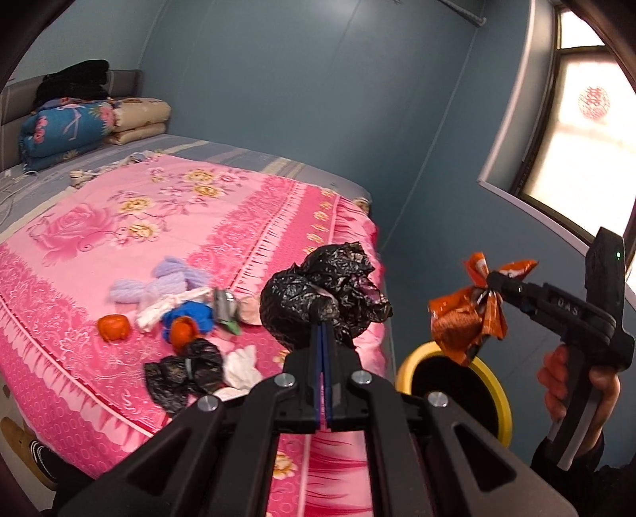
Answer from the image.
### I want to know how far the yellow-rimmed black bin at pixel column 495, row 402 is from the camera. A rough figure will do.
Along the camera's viewing axis, the yellow-rimmed black bin at pixel column 495, row 402 is 34 cm out.

### Which has the larger depth value, the blue cloth at pixel column 195, row 312 or the crumpled black plastic bag at pixel column 324, row 296?
Checking the blue cloth at pixel column 195, row 312 against the crumpled black plastic bag at pixel column 324, row 296, the farther from the camera turns out to be the blue cloth.

### Find the distance between the pink bedspread at pixel column 159, row 215 and the camera. A rough figure will do.
The z-distance from the camera to the pink bedspread at pixel column 159, row 215 is 59 cm.

### The yellow-rimmed black bin at pixel column 495, row 402 from the blue cloth at pixel column 195, row 312, distance? A rough figure will do.
As the crow flies, the yellow-rimmed black bin at pixel column 495, row 402 to the blue cloth at pixel column 195, row 312 is 58 cm.

### Assess if the surface at column 254, row 109 is at a larger distance from the camera than the surface at column 152, row 152. Write 1 for yes and 0 for no.
1

### At what distance from the camera does the surface at column 528, row 290 appear? A rough figure will do.
Relative to the camera, the surface at column 528, row 290 sits at a depth of 16 cm.

### What's the camera depth reading for the surface at column 313, row 474? A rough figure will do.
The surface at column 313, row 474 appears at a camera distance of 23 cm.

### Which of the surface at column 249, row 242 and the surface at column 379, row 199 is the camera farther from?
From the camera's viewpoint, the farther of the surface at column 249, row 242 and the surface at column 379, row 199 is the surface at column 379, row 199.

